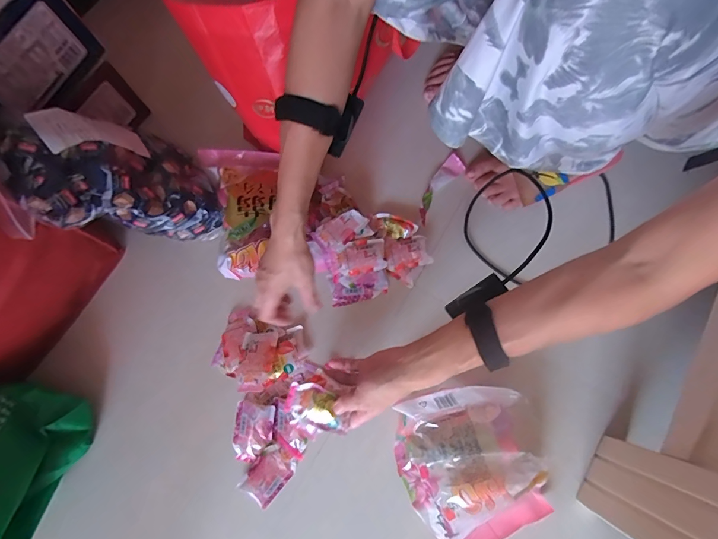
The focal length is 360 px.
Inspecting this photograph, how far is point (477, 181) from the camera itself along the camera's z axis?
57.1 centimetres

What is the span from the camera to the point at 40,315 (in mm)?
465

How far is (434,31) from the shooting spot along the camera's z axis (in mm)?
442

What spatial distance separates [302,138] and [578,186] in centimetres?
47.3

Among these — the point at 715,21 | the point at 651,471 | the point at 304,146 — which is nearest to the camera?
the point at 715,21

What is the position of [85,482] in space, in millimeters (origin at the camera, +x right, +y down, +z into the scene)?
(-363, 283, 473)

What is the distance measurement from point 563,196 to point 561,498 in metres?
0.45

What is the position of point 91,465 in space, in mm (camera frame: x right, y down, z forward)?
(-358, 262, 477)

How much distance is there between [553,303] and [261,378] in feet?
1.17

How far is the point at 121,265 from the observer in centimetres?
56.3

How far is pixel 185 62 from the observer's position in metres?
0.62

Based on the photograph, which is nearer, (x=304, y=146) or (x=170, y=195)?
(x=304, y=146)

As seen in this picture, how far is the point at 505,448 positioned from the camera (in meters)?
0.44

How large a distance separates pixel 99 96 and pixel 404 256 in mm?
508

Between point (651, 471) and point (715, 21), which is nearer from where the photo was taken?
point (715, 21)

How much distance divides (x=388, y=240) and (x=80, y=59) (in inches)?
19.13

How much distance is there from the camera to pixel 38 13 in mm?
410

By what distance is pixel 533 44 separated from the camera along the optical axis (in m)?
0.25

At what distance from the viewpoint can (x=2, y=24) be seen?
0.39 m

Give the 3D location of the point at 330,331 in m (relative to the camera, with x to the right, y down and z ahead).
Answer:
(-0.042, 0.093, 0.533)

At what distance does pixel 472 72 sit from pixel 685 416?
44.3cm

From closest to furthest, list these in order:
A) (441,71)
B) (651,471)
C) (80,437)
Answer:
(651,471), (80,437), (441,71)

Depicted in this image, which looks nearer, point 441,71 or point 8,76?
point 8,76
